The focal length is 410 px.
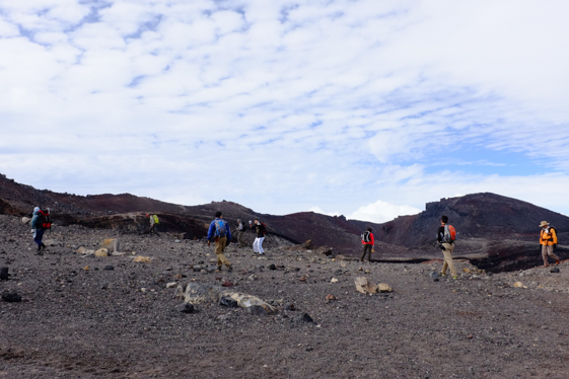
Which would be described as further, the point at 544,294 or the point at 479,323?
the point at 544,294

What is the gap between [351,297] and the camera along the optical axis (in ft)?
34.0

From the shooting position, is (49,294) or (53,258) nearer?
(49,294)

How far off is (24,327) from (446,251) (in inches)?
433

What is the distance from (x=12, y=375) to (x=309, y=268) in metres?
11.0

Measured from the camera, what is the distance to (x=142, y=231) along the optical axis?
89.8ft

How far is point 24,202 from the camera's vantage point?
33.3 metres

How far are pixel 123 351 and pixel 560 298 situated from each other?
1193cm

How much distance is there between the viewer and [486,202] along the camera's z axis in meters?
67.3

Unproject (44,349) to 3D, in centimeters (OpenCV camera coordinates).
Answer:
(-372, 247, 631)

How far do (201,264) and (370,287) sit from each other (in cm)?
606

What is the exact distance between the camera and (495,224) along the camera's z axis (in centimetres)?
6210

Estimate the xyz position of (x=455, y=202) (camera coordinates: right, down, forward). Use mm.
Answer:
(29102, 2174, 70397)

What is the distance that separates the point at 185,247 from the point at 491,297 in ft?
47.2

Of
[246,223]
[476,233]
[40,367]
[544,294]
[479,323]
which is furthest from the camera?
[476,233]

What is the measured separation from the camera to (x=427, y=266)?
1896 cm

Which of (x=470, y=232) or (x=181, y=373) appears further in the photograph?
(x=470, y=232)

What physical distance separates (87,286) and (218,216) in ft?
14.3

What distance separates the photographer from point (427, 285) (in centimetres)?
1207

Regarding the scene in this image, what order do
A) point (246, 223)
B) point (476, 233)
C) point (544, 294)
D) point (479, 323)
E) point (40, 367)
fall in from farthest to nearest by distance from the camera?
1. point (476, 233)
2. point (246, 223)
3. point (544, 294)
4. point (479, 323)
5. point (40, 367)

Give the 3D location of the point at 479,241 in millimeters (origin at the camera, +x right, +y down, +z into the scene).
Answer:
(23652, 6363, 50455)

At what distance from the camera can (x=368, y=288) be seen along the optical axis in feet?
35.7

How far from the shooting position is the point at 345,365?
610 centimetres
